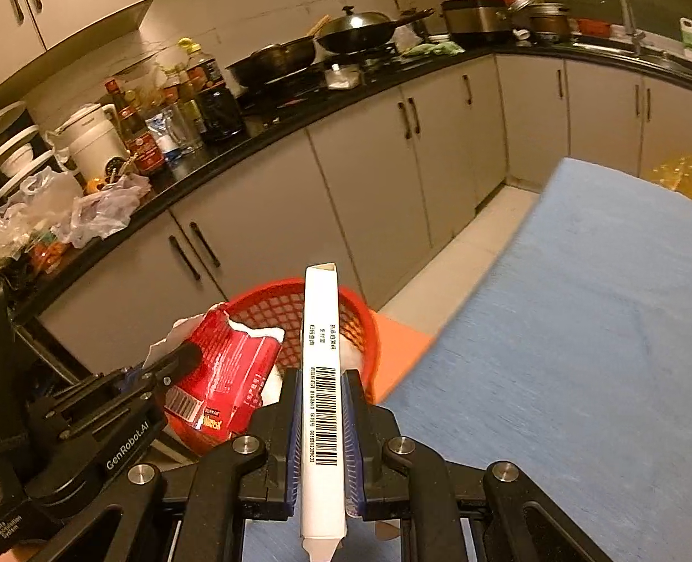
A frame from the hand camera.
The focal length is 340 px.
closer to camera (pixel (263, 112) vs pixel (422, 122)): pixel (263, 112)
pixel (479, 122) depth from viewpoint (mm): 1281
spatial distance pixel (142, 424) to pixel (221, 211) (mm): 649
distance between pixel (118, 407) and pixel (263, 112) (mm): 885
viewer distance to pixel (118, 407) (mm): 136
